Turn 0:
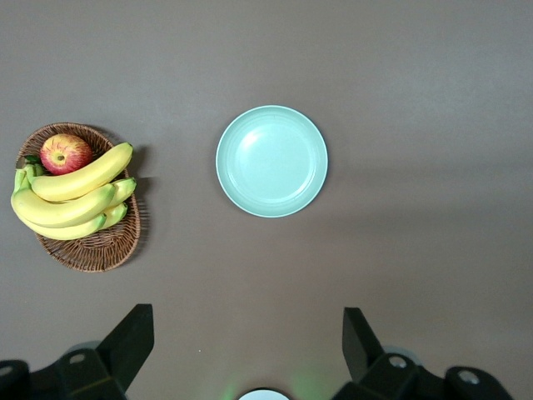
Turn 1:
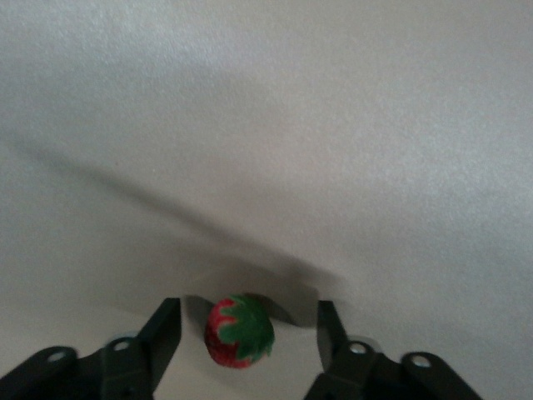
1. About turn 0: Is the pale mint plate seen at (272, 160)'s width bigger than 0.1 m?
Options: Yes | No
Yes
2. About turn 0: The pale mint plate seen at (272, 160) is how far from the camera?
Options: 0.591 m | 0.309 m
0.591 m
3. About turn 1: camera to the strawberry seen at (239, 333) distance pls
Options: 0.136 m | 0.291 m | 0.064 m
0.136 m
